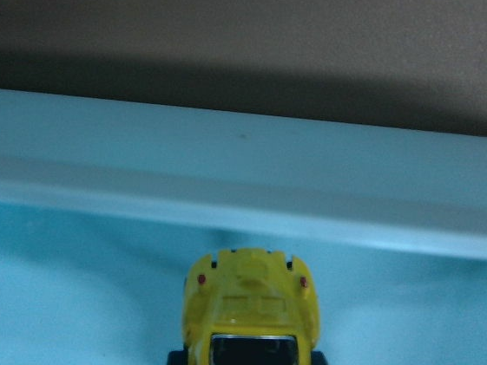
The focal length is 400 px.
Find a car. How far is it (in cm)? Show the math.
Location: (250, 309)
Edge pixels: (183, 306), (318, 306)
Apparent size = 318 - 183 = 135 px
Real size ~ 4.5 cm
Distance from the camera = focal length * real size / apparent size = 400 * 4.5 / 135 = 13.3 cm
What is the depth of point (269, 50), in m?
0.156
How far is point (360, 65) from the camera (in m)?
0.155
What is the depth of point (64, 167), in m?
0.080
